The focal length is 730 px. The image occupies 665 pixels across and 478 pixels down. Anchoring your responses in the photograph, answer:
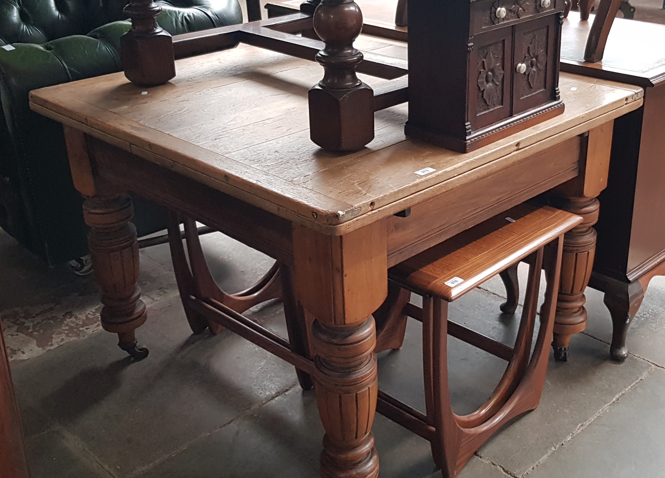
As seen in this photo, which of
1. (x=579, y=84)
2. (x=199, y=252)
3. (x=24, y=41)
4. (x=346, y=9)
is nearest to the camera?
(x=346, y=9)

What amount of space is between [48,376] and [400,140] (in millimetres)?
1383

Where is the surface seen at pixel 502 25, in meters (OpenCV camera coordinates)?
(0.31, -0.39, 1.34)

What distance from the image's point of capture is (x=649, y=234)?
6.44ft

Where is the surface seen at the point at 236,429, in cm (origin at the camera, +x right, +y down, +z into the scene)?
(-26, 50, 193)

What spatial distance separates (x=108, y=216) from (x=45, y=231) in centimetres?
56

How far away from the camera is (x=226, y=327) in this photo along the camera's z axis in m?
2.05

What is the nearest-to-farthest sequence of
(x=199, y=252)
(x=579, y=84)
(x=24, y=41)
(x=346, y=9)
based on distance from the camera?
(x=346, y=9), (x=579, y=84), (x=199, y=252), (x=24, y=41)

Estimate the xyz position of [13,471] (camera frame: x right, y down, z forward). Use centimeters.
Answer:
(-40, 29, 91)

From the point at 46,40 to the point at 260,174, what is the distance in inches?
77.7

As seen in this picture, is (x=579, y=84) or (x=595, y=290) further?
(x=595, y=290)

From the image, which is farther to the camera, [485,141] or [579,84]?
[579,84]

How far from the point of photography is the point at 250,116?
5.18 feet

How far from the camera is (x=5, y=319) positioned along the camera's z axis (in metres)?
2.50

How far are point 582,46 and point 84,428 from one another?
5.58 feet

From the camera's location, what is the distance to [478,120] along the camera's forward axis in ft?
4.47

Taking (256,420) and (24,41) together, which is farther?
(24,41)

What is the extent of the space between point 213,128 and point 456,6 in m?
0.55

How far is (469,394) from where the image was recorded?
202 cm

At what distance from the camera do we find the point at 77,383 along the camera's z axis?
2143mm

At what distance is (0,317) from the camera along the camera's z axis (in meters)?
2.35

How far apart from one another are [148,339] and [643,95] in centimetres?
160

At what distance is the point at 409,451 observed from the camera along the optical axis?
1.82m
